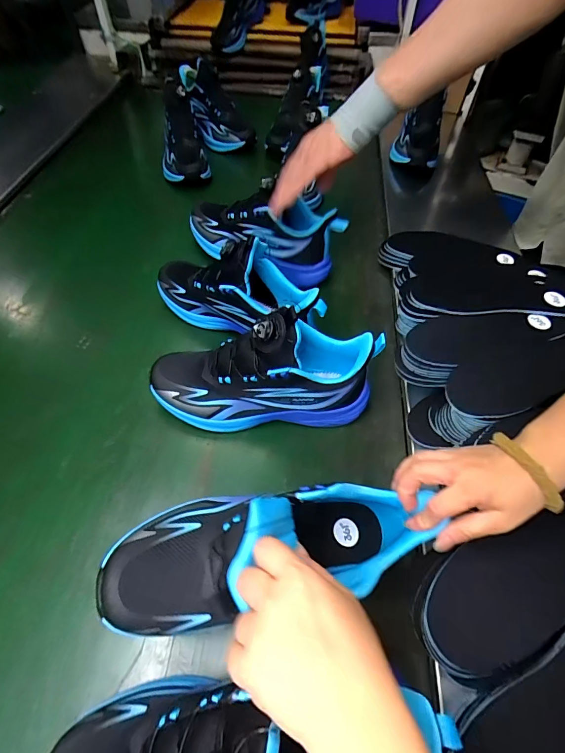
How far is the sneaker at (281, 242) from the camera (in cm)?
62.2
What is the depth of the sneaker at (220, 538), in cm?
31.0
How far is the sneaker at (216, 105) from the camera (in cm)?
90.6
